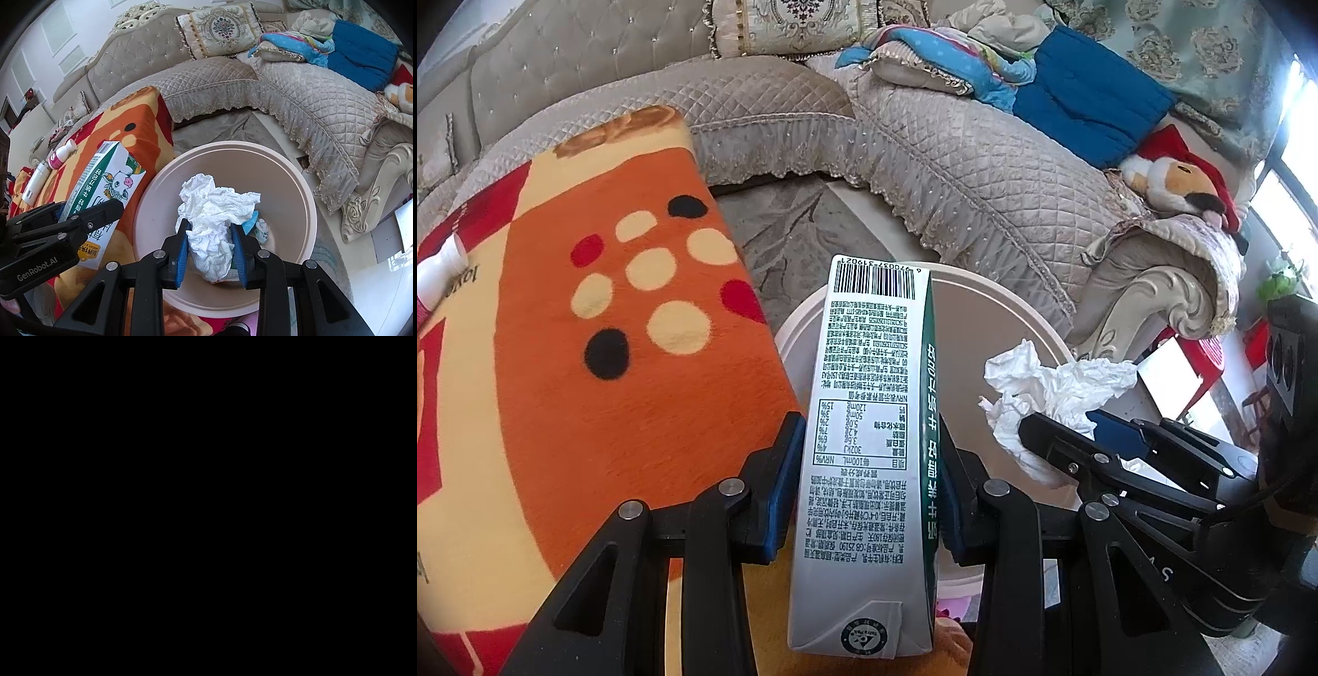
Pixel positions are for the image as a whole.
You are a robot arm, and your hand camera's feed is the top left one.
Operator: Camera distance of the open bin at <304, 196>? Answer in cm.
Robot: 17.8
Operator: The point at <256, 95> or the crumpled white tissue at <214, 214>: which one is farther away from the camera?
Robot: point at <256, 95>
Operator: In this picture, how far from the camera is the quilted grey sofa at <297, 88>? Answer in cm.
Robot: 49.7
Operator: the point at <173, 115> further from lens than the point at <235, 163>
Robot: yes
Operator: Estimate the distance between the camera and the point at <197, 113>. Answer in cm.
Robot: 100.2
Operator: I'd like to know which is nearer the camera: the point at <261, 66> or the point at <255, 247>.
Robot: point at <255, 247>
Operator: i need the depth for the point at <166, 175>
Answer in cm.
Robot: 27.6
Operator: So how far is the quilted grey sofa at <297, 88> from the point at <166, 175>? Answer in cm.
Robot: 62.6
